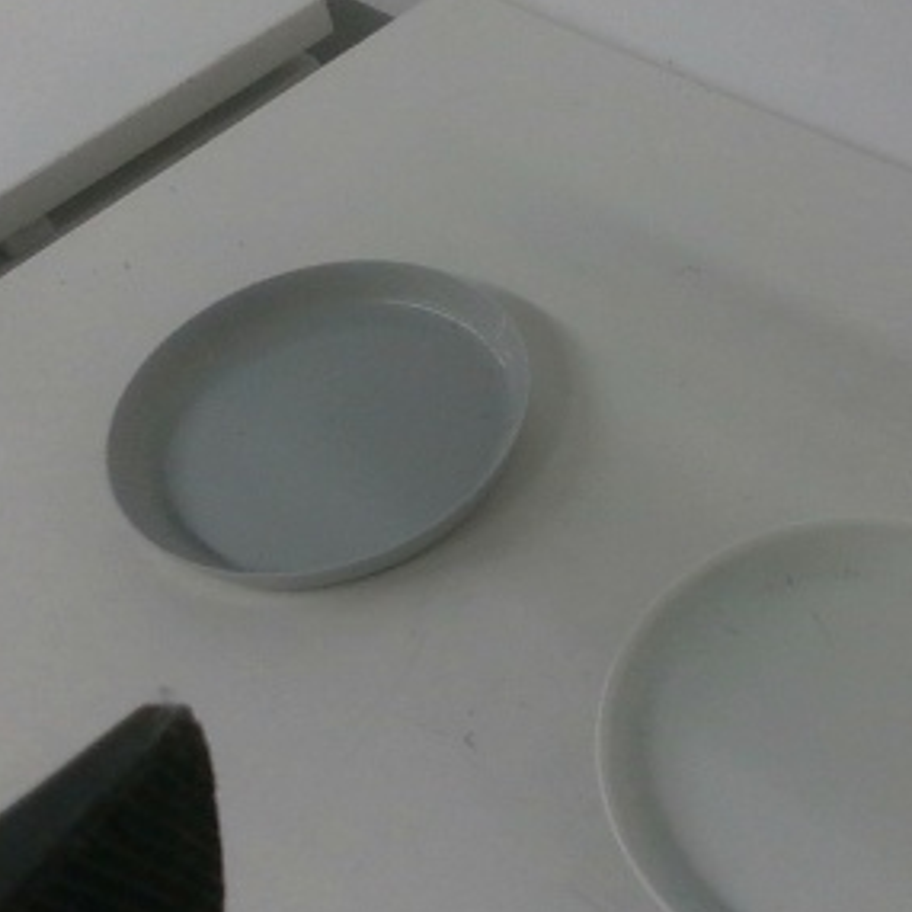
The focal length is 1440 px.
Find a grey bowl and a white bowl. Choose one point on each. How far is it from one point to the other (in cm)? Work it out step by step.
Grey bowl: pixel (324, 417), depth ≈ 62.8 cm
White bowl: pixel (868, 753), depth ≈ 49.4 cm
Offset in the image plane ≈ 23.8 cm
Depth offset = 62.8 - 49.4 = 13.4 cm
Distance = √(offset in the image plane² + depth offset²) = √(23.8² + 13.4²) = 27.3 cm
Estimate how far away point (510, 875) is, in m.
0.48
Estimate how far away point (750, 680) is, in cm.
52.0
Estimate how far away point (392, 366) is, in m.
0.65
